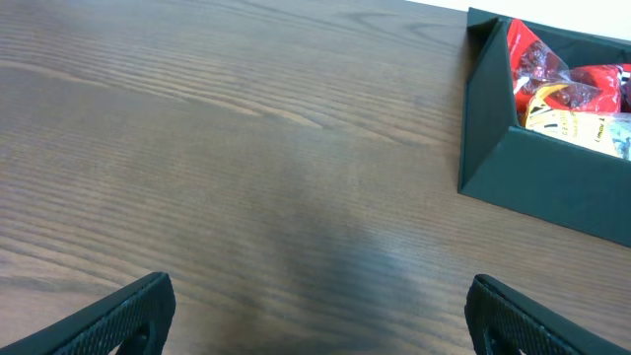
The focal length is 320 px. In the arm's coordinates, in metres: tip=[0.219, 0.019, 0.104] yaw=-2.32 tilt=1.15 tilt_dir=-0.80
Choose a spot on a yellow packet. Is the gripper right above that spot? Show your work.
Yellow packet: pixel (596, 131)
Going straight down, the gripper lands: below the image
Error right in the image ≈ 0.222 m
Error up in the image ≈ 0.150 m
Image right, in the arm's axes = (cos(yaw), sin(yaw)) = (cos(-2.32), sin(-2.32)) = (-0.681, -0.732)
Image up, in the arm's axes = (-sin(yaw), cos(yaw)) = (0.732, -0.681)
Move = error right × image right + error up × image up = 0.222 × (-0.681, -0.732) + 0.150 × (0.732, -0.681) = (-0.041, -0.265) m
New position = tip + move = (0.219, 0.019) + (-0.041, -0.265) = (0.178, -0.246) m
Distance to move = √((-0.041)² + (-0.265)²) = 0.268 m
Lined up (within 0.02 m)? 0.268 ≥ 0.02, so no
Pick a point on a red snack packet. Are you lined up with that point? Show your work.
Red snack packet: pixel (537, 67)
Going straight down, the gripper lands: below the image
Error right in the image ≈ 0.215 m
Error up in the image ≈ 0.240 m
Image right, in the arm's axes = (cos(yaw), sin(yaw)) = (cos(-2.32), sin(-2.32)) = (-0.681, -0.732)
Image up, in the arm's axes = (-sin(yaw), cos(yaw)) = (0.732, -0.681)
Move = error right × image right + error up × image up = 0.215 × (-0.681, -0.732) + 0.240 × (0.732, -0.681) = (0.029, -0.321) m
New position = tip + move = (0.219, 0.019) + (0.029, -0.321) = (0.248, -0.302) m
Distance to move = √(0.029² + (-0.321)²) = 0.322 m
Lined up (within 0.02 m)? 0.322 ≥ 0.02, so no
